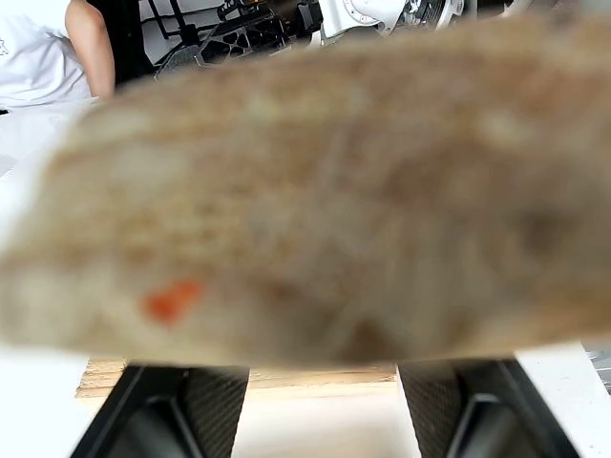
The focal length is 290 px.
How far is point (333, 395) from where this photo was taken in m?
0.185

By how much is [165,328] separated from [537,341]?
0.258ft

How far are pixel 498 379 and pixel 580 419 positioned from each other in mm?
195

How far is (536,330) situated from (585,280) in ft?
0.052

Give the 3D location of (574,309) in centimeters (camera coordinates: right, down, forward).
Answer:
(5.6, 1.3, 6.3)

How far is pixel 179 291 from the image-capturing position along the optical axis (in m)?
0.060

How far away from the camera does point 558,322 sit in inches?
2.50

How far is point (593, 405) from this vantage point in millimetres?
179

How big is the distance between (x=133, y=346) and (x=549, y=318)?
0.289 ft

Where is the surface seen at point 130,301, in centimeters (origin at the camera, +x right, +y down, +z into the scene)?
(-4.0, 1.2, 6.3)

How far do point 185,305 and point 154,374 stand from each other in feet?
0.043

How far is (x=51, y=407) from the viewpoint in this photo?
0.712 feet

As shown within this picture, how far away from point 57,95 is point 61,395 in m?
0.879

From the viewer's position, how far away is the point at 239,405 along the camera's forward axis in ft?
0.256

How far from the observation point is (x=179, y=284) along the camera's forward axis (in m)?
0.062

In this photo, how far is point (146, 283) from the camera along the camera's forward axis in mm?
64

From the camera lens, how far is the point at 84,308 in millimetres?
66

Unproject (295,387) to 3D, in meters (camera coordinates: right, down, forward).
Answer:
(-0.013, 0.088, 0.183)
